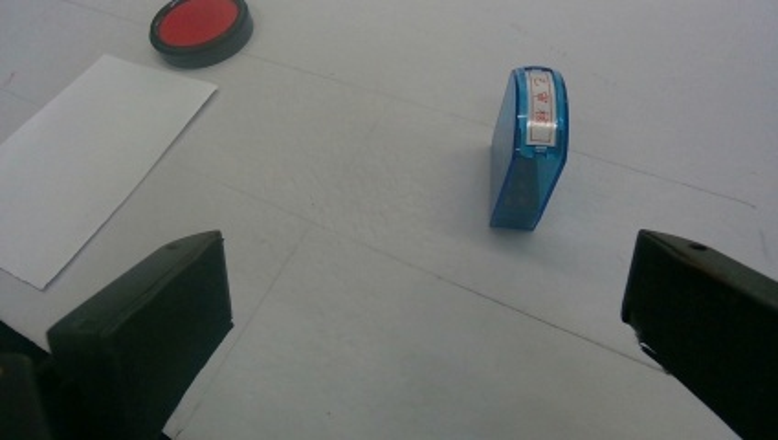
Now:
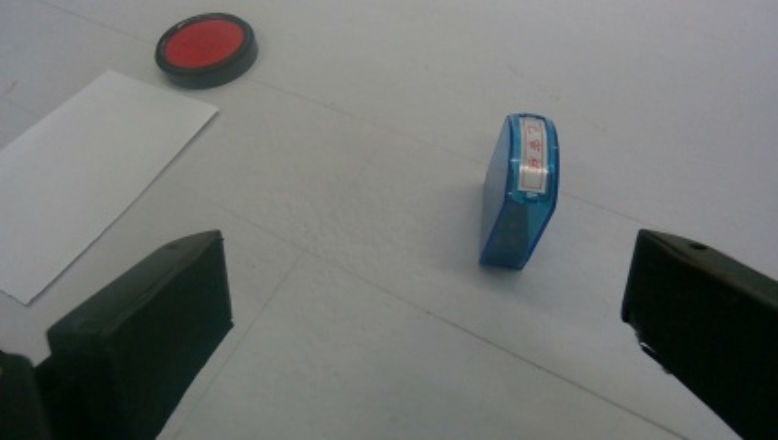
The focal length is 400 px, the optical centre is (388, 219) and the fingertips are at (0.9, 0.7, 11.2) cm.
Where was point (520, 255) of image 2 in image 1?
[531, 215]
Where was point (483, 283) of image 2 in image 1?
[494, 245]
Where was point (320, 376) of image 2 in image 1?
[333, 345]
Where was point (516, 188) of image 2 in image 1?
[525, 143]
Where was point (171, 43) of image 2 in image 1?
[165, 22]
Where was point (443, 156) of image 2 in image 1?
[447, 121]
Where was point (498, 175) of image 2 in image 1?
[505, 135]
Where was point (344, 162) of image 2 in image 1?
[347, 132]
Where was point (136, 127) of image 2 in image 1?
[136, 110]
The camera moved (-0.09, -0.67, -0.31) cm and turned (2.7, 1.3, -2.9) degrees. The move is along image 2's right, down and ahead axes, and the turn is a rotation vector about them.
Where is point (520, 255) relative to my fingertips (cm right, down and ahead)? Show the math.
Same point in image 1: (531, 215)
Lens distortion: small
Without the rotation = (531, 215) rotated by (-2.7, -1.3, 2.9) degrees = (521, 241)
Parallax in y = 241 - 255 = -14 px
Pixels from centre = 241 - 219 = 22 px
Depth = (focal length * move down - pixels from centre * move ahead) / parallax = (400 * (-0.67) - 22 * (-0.31)) / (-14) = (-268 - (-6.82)) / (-14) = -261.18 / (-14) = 18.7 cm
Right of the camera = (x - centre x) * depth / focal length = (520 - 388) * 18.7 / 400 = 6.2 cm
Down from the camera = (y - centre y) * depth / focal length = (255 - 219) * 18.7 / 400 = 1.7 cm
Offset = (right, down, depth) - fingertips = (6.2, 1.7, 18.7) - (0.9, 0.7, 11.2) = (5.3, 1.0, 7.5) cm
Between the fingers? no
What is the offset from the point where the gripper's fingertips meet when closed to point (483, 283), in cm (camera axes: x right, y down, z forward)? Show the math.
Same point in image 1: (494, 245)
Lens distortion: small
Without the rotation = (494, 245) rotated by (-2.7, -1.3, 2.9) degrees = (483, 269)
Parallax in y = 269 - 283 = -14 px
Pixels from centre = 269 - 219 = 50 px
Depth = (focal length * move down - pixels from centre * move ahead) / parallax = (400 * (-0.67) - 50 * (-0.31)) / (-14) = (-268 - (-15.5)) / (-14) = -252.5 / (-14) = 18.0 cm
Right of the camera = (x - centre x) * depth / focal length = (483 - 388) * 18.0 / 400 = 4.3 cm
Down from the camera = (y - centre y) * depth / focal length = (283 - 219) * 18.0 / 400 = 2.9 cm
Offset = (right, down, depth) - fingertips = (4.3, 2.9, 18.0) - (0.9, 0.7, 11.2) = (3.4, 2.2, 6.8) cm
Between the fingers? no
